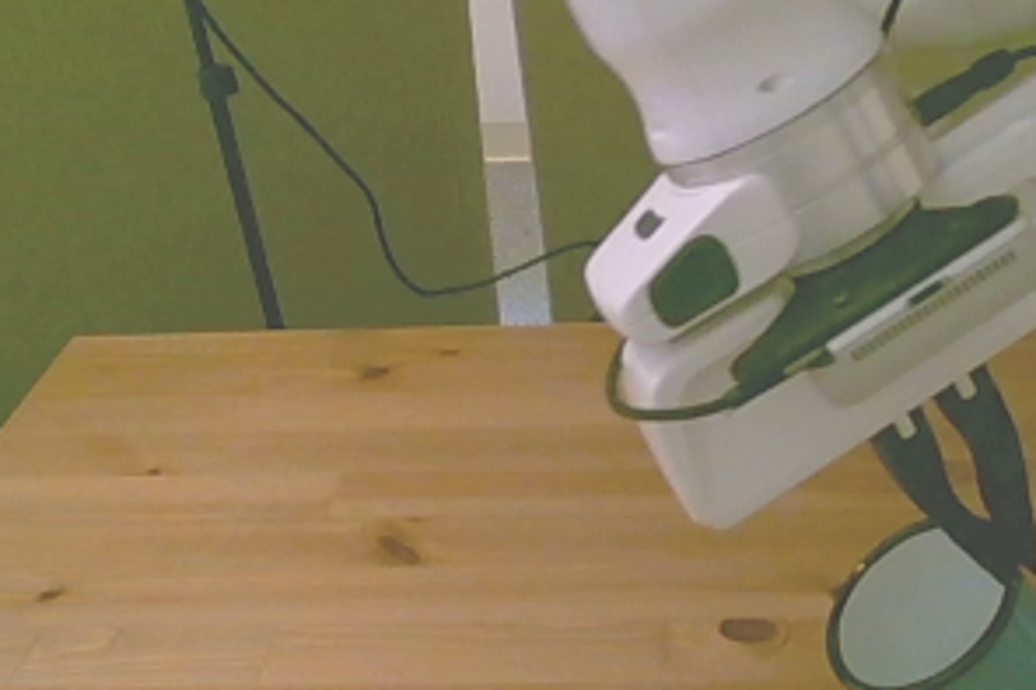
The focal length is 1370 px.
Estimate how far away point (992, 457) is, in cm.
53.4
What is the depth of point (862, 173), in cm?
44.7
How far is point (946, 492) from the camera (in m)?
0.534
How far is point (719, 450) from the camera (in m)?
0.496
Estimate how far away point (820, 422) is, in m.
0.502
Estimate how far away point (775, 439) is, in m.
0.500
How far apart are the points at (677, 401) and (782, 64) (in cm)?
12.1
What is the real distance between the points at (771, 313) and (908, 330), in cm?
5.7
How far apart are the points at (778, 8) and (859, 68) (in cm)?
4.1
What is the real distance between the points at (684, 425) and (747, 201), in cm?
8.6
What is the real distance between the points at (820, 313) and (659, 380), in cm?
6.5
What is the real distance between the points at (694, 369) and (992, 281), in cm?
11.5
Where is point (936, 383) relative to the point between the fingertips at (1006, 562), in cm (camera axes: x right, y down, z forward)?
-3.8, -7.2, -4.9
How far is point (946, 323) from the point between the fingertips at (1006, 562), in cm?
12.0
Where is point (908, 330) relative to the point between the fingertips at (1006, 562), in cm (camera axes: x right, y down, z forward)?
-5.2, -9.1, -6.7
